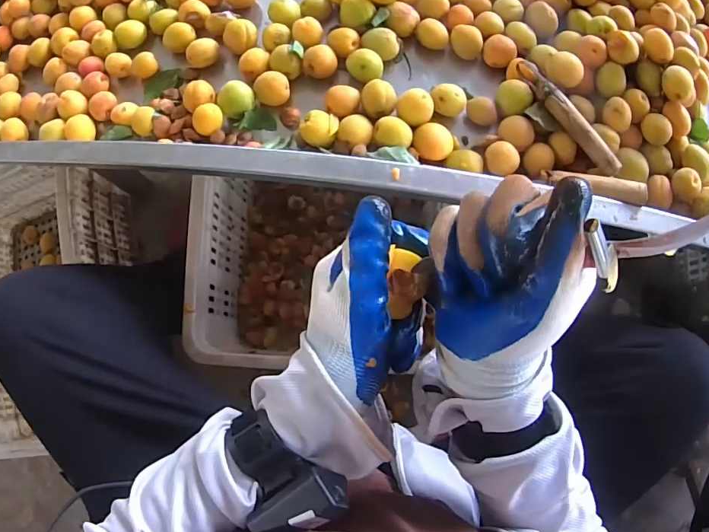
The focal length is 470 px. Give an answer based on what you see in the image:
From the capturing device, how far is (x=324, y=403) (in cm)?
27.5

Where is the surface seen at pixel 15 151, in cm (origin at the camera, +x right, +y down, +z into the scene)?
(-38.6, -13.8, 42.4)

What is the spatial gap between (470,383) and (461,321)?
1.48 inches

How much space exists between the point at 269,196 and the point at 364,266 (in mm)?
623

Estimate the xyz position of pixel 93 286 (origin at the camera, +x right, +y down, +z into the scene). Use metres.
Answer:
(-0.275, 0.022, 0.441)

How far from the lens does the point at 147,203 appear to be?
2.848ft

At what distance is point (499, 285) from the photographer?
0.24m

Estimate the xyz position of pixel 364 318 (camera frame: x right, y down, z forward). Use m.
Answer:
(0.006, 0.030, 0.273)

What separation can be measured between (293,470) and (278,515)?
33 millimetres

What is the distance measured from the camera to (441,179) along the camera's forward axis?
41.0cm

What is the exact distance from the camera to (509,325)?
22.9cm

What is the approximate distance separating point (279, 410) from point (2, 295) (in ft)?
0.98

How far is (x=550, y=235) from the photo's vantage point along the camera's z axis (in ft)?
0.67

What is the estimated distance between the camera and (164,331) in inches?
21.55

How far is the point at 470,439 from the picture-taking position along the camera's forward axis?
0.29m

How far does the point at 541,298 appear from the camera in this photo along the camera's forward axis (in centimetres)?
21.2
